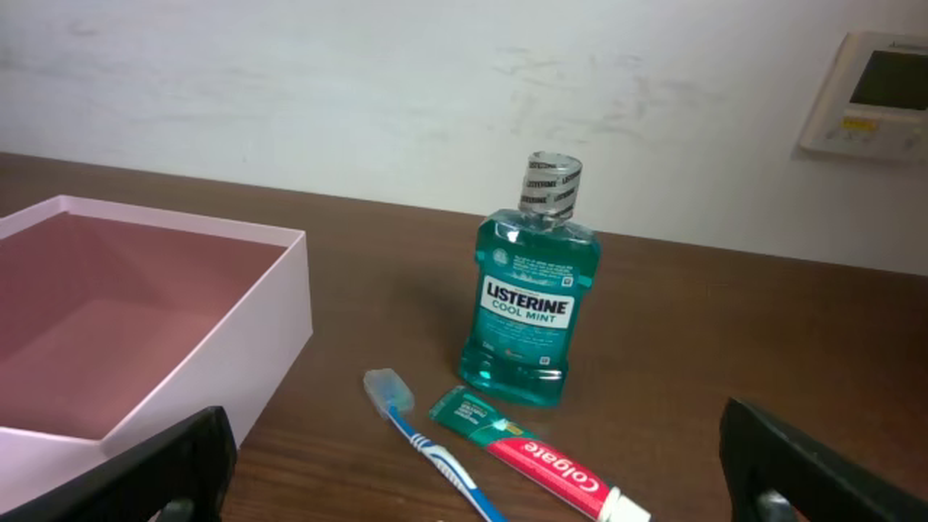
<question>To crop the teal mouthwash bottle located at [537, 248] out of the photo while keeping the toothpaste tube, which edge should you trim from: bottom or top?</question>
<answer>Top</answer>
<question>Is the gripper's horizontal pixel coordinate larger or smaller than the teal mouthwash bottle located at [537, 248]'s, when x is measured from the right edge of the camera image?</question>
<answer>Larger</answer>
